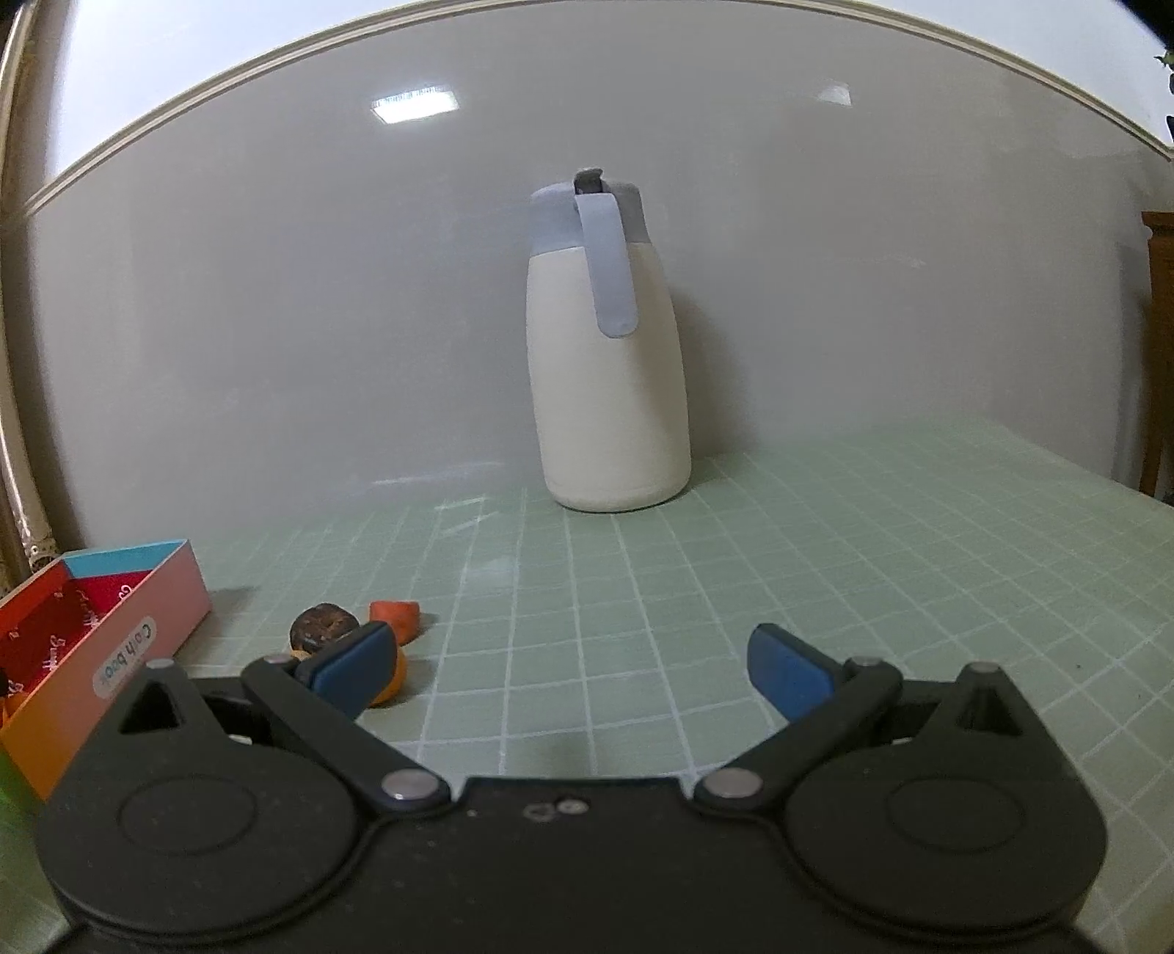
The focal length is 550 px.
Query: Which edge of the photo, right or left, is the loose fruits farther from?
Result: right
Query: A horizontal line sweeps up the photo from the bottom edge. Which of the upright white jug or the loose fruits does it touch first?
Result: the loose fruits
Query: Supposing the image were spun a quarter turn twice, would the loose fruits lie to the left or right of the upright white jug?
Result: right
